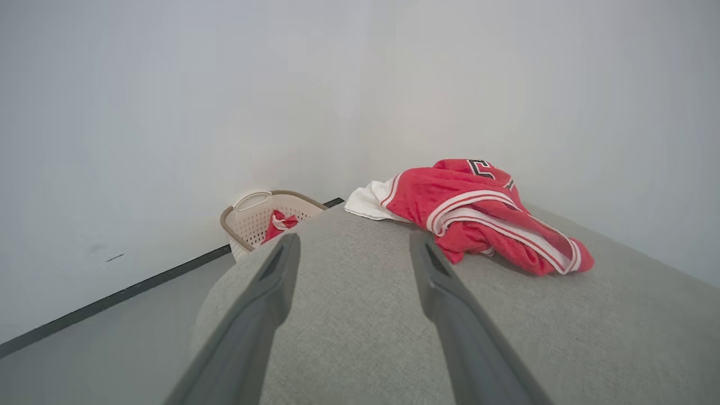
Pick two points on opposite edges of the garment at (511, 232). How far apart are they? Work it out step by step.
Physical span ≈ 23.7 cm
Endpoints: (396, 176), (587, 269)
Span in the image = sqrt((587 - 396)^2 + (269 - 176)^2) = 212 px
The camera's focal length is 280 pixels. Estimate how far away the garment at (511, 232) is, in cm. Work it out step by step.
Depth = focal length * physical span / span in the image = 280 * 23.7 / 212 = 31.3 cm
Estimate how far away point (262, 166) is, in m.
0.78
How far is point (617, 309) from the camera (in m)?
0.26
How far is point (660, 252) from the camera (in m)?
0.52
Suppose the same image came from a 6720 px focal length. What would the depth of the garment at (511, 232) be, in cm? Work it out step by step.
Depth = focal length * physical span / span in the image = 6720 * 23.7 / 212 = 751.2 cm
